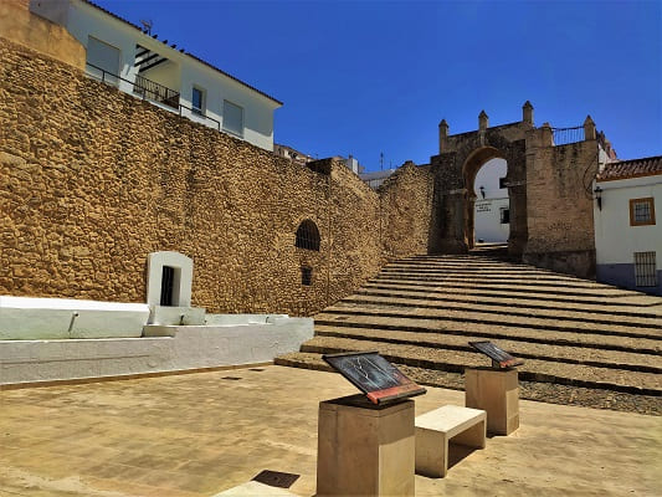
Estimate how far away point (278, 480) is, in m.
3.67
